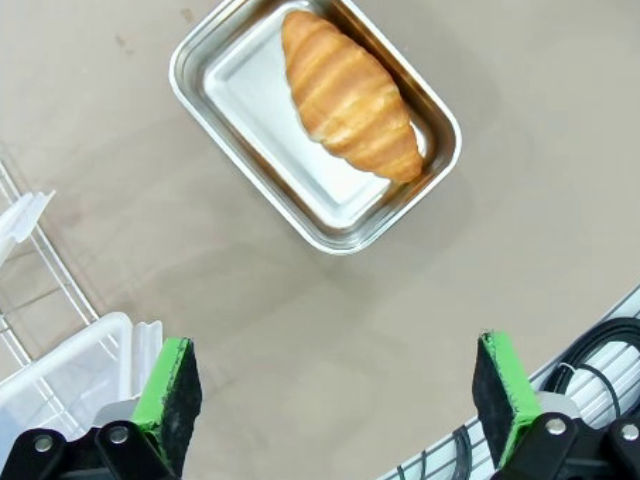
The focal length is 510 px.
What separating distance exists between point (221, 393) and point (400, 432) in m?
0.156

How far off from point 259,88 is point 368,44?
0.296 feet

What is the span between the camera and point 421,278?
395mm

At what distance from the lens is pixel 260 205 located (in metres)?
0.387

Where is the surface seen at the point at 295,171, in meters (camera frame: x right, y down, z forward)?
(-0.018, -0.051, 0.381)

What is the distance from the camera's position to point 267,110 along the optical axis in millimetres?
374

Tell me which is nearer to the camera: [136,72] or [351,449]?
[136,72]

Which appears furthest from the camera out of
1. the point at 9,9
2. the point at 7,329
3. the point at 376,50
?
the point at 7,329

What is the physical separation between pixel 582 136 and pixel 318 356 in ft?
0.919

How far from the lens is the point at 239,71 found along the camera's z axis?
0.369m

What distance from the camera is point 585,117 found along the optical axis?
0.371m

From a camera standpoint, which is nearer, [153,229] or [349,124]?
[349,124]

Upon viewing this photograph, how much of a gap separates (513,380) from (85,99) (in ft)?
1.252

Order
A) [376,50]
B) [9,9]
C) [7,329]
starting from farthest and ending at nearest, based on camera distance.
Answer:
[7,329] > [9,9] > [376,50]

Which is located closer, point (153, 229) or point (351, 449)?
point (153, 229)

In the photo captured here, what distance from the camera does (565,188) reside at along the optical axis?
1.251 ft

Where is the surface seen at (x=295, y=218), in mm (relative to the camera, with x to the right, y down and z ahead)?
(-16, -14, 339)

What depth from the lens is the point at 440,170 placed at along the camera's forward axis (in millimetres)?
331

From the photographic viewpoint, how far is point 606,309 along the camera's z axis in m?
0.399

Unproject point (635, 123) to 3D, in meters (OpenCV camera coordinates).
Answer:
(0.269, -0.095, 0.371)

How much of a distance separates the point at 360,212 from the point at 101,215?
0.208 metres

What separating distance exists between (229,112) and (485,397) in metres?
0.306

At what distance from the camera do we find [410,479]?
576 mm
